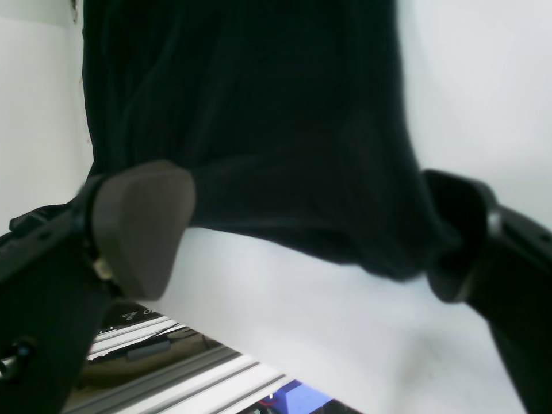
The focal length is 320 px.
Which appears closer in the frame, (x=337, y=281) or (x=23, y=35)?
(x=337, y=281)

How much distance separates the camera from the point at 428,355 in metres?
0.130

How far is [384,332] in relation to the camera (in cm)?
14.8

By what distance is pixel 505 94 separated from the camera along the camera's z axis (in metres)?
0.099

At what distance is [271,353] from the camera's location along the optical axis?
8.90 inches

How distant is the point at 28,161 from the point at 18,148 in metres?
0.045

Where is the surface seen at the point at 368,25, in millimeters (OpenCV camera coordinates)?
(41, -79, 135)

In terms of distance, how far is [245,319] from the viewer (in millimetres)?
251

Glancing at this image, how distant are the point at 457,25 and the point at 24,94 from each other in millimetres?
1239

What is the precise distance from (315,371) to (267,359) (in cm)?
5.2

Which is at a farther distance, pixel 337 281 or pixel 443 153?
pixel 337 281

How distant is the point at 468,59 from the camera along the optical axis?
10.7cm

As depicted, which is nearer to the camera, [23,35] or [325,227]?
[325,227]

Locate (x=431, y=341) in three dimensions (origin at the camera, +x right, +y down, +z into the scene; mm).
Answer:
(66, 57, 128)

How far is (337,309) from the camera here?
17.2 centimetres

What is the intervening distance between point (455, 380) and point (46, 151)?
1211mm

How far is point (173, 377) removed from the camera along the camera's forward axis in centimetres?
35.9

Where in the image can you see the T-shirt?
(248, 114)
